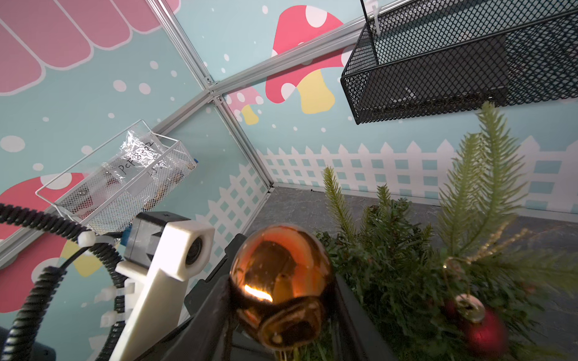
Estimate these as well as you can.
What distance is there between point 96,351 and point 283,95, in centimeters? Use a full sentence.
The distance separating point 96,351 and point 283,95 is roughly 79.7 cm.

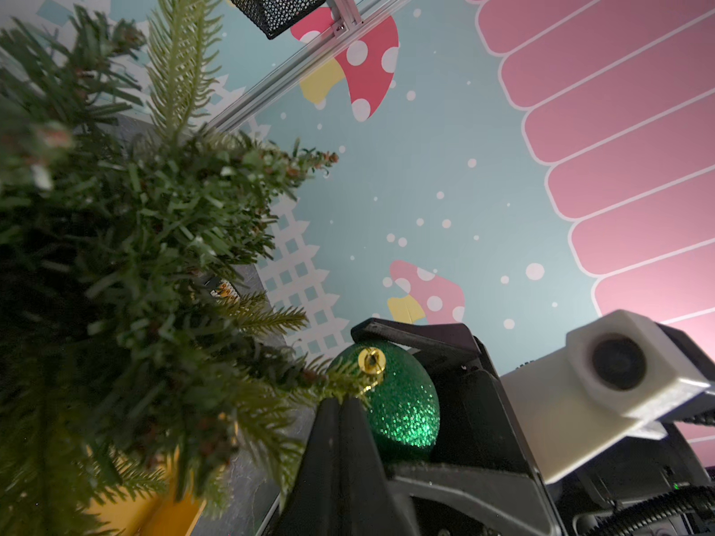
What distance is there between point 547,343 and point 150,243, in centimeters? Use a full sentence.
The distance separating point 547,343 and point 150,243 is roughly 70.3 cm.

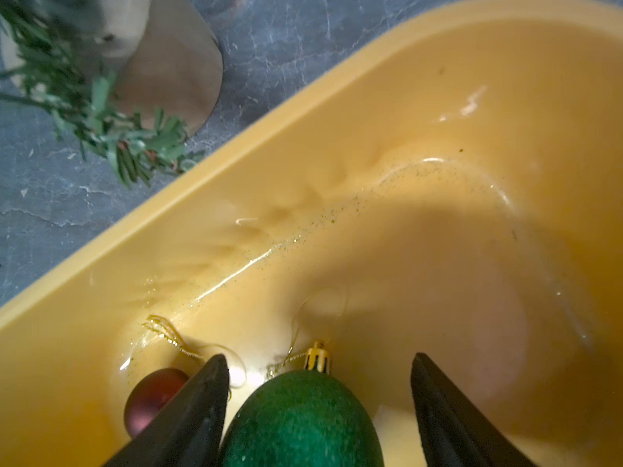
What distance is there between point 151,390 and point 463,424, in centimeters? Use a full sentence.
The distance separating point 151,390 and point 463,424 is roughly 12.6 cm.

